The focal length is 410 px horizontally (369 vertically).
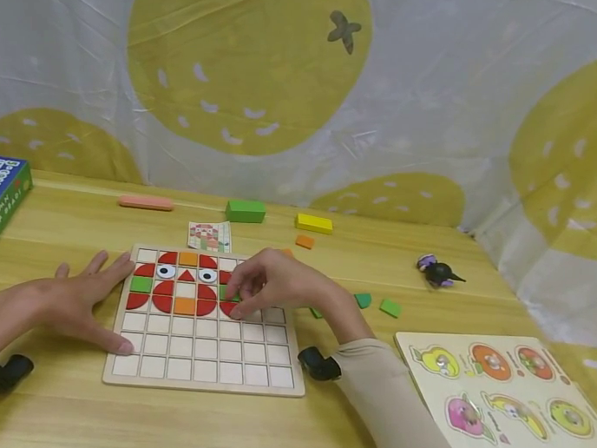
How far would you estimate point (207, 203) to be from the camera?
69.5 cm

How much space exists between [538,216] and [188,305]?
58.6 cm

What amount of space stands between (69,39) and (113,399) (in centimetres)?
48.4

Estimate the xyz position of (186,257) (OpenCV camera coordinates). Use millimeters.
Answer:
(-161, 54, 574)

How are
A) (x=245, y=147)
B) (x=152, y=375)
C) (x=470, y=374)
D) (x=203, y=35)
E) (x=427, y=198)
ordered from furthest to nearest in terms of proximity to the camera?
(x=427, y=198) → (x=245, y=147) → (x=470, y=374) → (x=203, y=35) → (x=152, y=375)

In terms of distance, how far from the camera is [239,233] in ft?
2.215

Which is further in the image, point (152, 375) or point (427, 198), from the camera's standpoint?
point (427, 198)

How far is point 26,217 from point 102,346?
0.269 m

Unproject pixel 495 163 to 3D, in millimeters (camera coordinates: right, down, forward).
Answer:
(319, -113, 755)

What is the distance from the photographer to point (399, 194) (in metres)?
0.766

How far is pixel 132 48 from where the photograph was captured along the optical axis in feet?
1.682

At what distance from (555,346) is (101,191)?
720 millimetres

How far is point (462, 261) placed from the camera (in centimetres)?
76.8

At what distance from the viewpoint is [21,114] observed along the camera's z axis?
552 mm

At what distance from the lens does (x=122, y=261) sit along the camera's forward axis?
0.534 metres

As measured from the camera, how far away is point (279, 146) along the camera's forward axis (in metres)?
0.661

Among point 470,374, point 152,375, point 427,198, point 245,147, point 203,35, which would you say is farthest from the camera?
point 427,198

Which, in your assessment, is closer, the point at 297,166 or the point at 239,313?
the point at 239,313

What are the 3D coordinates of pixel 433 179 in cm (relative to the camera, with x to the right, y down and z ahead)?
(22.4, -8.6, 75.3)

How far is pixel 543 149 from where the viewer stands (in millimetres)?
712

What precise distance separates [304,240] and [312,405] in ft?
0.969

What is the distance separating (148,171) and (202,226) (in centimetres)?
14.6

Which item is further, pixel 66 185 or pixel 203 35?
pixel 66 185
